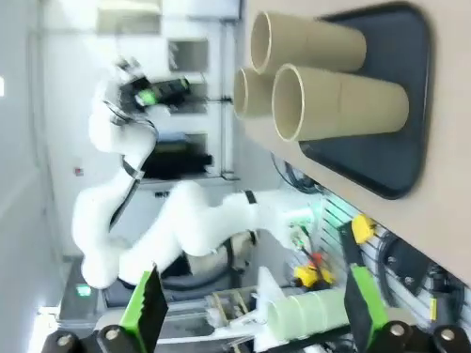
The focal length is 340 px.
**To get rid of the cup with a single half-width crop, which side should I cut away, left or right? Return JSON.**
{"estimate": "right"}

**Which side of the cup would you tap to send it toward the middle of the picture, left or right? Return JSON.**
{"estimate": "right"}

